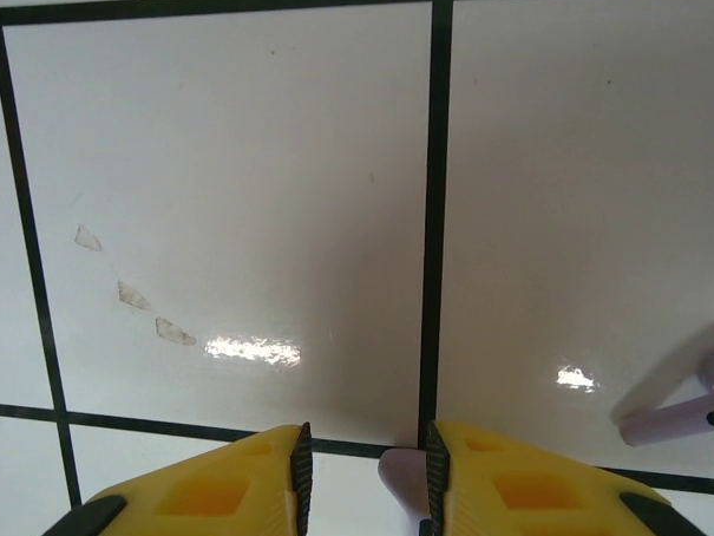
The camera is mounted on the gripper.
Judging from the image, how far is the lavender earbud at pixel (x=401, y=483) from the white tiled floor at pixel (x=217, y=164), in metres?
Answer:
0.083 metres
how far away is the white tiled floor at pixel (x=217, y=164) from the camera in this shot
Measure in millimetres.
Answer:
103 millimetres
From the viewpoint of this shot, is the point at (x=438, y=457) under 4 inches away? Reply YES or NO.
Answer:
YES
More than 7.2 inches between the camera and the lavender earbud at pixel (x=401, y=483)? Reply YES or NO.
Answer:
NO
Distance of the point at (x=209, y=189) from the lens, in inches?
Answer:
4.1 inches
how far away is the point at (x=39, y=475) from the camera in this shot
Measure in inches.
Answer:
5.3 inches
